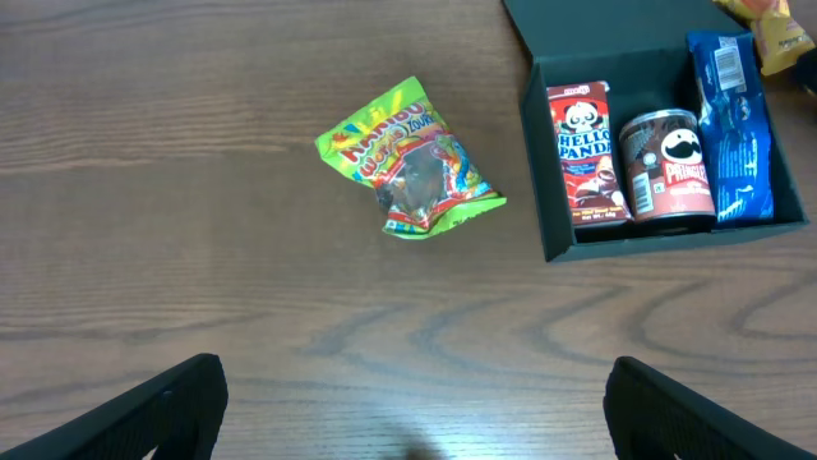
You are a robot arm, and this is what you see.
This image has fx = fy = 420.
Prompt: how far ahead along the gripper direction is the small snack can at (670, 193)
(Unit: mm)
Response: 270 millimetres.

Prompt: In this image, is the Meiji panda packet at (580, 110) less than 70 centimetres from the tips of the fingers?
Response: Yes.

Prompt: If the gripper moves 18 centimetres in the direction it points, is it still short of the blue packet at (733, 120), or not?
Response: Yes.

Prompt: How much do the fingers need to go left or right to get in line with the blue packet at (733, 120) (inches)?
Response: Right: 11.2 inches.

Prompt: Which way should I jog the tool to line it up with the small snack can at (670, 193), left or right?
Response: Right.

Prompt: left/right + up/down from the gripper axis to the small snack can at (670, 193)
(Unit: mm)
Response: Right: 228 millimetres, down: 59 millimetres.

